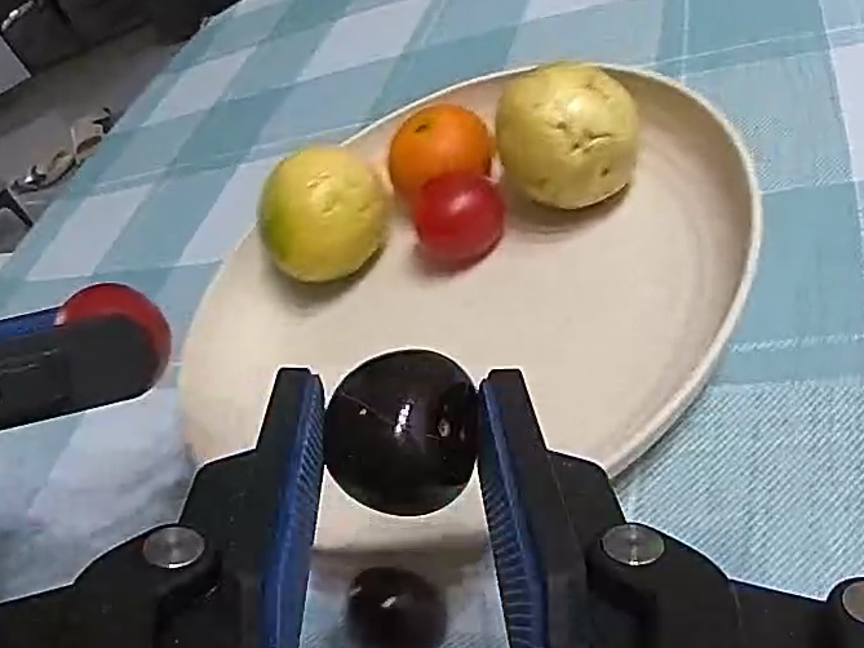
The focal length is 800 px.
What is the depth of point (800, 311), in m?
0.20
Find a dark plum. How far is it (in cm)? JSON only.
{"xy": [398, 426], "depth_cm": 11.1}
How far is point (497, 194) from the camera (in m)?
0.27
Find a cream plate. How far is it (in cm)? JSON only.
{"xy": [614, 303], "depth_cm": 22.7}
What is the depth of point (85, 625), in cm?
6.5
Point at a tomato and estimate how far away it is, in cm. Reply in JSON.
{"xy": [456, 211], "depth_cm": 26.1}
